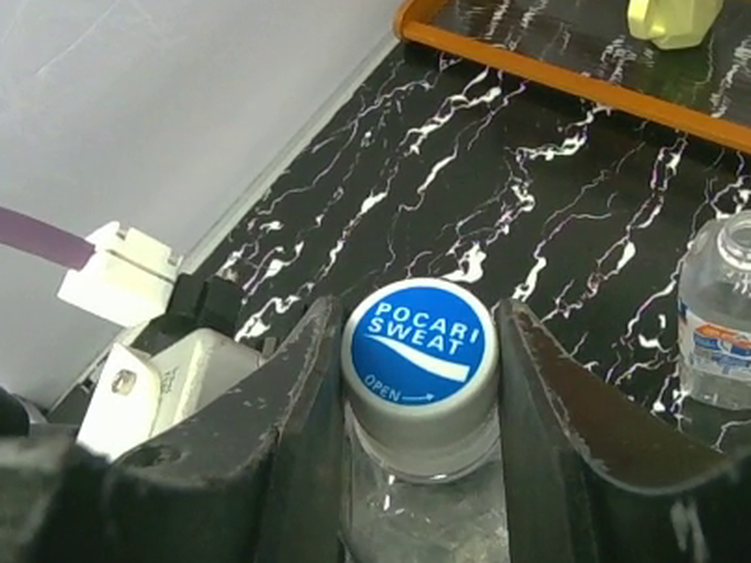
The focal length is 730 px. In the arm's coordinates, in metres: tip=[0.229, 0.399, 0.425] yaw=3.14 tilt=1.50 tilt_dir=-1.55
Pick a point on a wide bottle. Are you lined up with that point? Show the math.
Wide bottle: pixel (431, 560)
Where the gripper would land if lowered vertically: (425, 317)
Error right in the image ≈ -0.009 m
Error up in the image ≈ -0.040 m
Image right, in the arm's axes = (cos(yaw), sin(yaw)) = (cos(3.14), sin(3.14)) = (-1.000, 0.002)
Image up, in the arm's axes = (-sin(yaw), cos(yaw)) = (-0.002, -1.000)
Move = error right × image right + error up × image up = -0.009 × (-1.000, 0.002) + (-0.040) × (-0.002, -1.000) = (0.009, 0.040) m
Goal = tip + move = (0.229, 0.399) + (0.009, 0.040) = (0.238, 0.439) m
Distance to move = √(0.009² + 0.040²) = 0.041 m
Lined up (within 0.02 m)? 0.041 ≥ 0.02, so no
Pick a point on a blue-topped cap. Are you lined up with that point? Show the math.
Blue-topped cap: pixel (420, 342)
Where the gripper would land if lowered vertically: (425, 317)
Error right in the image ≈ 0.003 m
Error up in the image ≈ -0.013 m
Image right, in the arm's axes = (cos(yaw), sin(yaw)) = (cos(3.14), sin(3.14)) = (-1.000, 0.002)
Image up, in the arm's axes = (-sin(yaw), cos(yaw)) = (-0.002, -1.000)
Move = error right × image right + error up × image up = 0.003 × (-1.000, 0.002) + (-0.013) × (-0.002, -1.000) = (-0.003, 0.013) m
Goal = tip + move = (0.229, 0.399) + (-0.003, 0.013) = (0.226, 0.412) m
Distance to move = √((-0.003)² + 0.013²) = 0.013 m
Lined up (within 0.02 m)? 0.013 < 0.02, so yes
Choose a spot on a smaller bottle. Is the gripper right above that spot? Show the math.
Smaller bottle: pixel (742, 312)
Where the gripper would land if lowered vertically: (425, 317)
Error right in the image ≈ 0.098 m
Error up in the image ≈ 0.116 m
Image right, in the arm's axes = (cos(yaw), sin(yaw)) = (cos(3.14), sin(3.14)) = (-1.000, 0.002)
Image up, in the arm's axes = (-sin(yaw), cos(yaw)) = (-0.002, -1.000)
Move = error right × image right + error up × image up = 0.098 × (-1.000, 0.002) + 0.116 × (-0.002, -1.000) = (-0.098, -0.116) m
Goal = tip + move = (0.229, 0.399) + (-0.098, -0.116) = (0.131, 0.283) m
Distance to move = √((-0.098)² + (-0.116)²) = 0.152 m
Lined up (within 0.02 m)? 0.152 ≥ 0.02, so no
